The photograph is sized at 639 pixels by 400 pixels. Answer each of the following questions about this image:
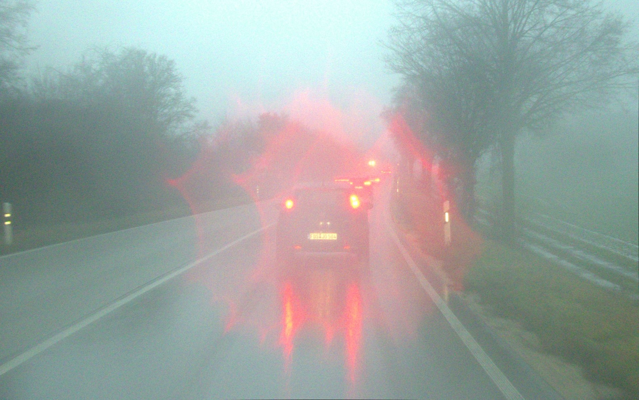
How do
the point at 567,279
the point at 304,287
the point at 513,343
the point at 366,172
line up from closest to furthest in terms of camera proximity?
the point at 513,343 → the point at 567,279 → the point at 304,287 → the point at 366,172

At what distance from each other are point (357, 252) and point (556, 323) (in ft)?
24.1

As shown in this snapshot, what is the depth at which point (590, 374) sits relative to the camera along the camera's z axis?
932 centimetres

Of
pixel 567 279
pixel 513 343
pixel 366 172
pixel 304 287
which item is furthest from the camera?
pixel 366 172

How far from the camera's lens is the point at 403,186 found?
7385cm

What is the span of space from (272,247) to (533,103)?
2398cm

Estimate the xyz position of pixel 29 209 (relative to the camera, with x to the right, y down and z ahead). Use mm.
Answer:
(-6072, 275, 24019)

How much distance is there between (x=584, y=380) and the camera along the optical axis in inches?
356

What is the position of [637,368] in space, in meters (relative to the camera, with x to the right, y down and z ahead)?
(2.50, 1.34, 8.90)

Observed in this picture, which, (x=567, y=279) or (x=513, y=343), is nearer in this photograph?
(x=513, y=343)

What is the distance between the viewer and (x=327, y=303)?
19.0 m

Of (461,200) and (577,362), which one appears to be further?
(461,200)

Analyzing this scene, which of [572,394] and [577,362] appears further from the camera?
[577,362]

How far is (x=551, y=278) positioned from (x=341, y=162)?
4.53m

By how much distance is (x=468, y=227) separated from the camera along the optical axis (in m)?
23.8

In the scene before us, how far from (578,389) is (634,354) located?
0.86 meters

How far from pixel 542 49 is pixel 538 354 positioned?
29055mm

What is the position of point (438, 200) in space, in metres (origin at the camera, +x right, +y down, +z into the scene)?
(2.52, 0.10, 23.84)

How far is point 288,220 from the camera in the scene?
62.9 ft

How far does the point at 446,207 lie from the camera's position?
23818mm

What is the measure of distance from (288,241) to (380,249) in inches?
60.9

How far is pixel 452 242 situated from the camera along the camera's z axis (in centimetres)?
2381

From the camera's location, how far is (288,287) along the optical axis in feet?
62.7
